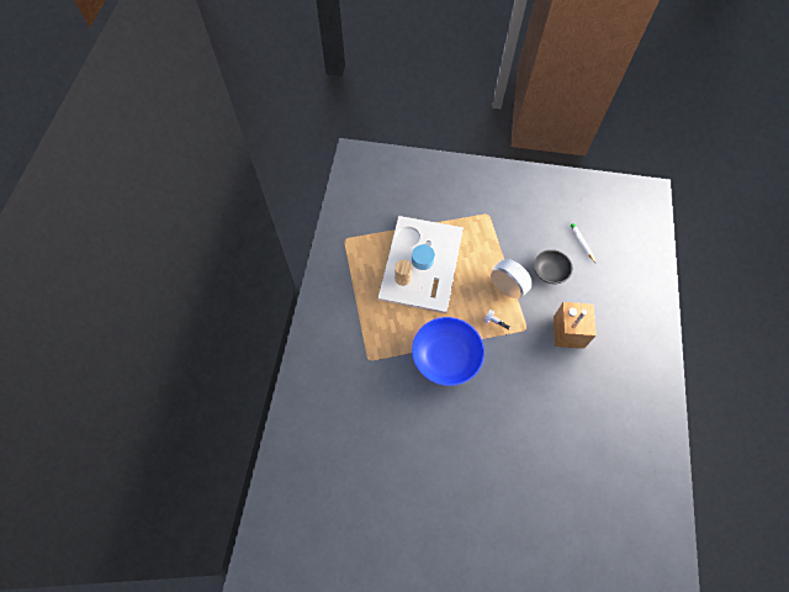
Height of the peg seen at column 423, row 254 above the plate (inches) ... 1.1
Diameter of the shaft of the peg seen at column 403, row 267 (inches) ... 1.4
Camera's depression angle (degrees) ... 64
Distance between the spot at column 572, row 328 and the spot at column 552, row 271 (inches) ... 6.9
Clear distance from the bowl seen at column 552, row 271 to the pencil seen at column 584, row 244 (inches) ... 2.2
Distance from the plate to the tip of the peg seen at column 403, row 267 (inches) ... 2.0
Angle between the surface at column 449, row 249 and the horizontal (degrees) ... 0
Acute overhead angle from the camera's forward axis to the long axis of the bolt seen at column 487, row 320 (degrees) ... 58
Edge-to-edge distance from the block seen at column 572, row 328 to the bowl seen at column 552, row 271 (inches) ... 2.6
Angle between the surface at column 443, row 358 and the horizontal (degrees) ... 0
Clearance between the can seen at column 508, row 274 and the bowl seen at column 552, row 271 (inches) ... 1.5
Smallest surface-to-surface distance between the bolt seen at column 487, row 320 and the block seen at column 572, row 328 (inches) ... 3.6
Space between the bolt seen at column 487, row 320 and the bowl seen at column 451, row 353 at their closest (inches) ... 1.6
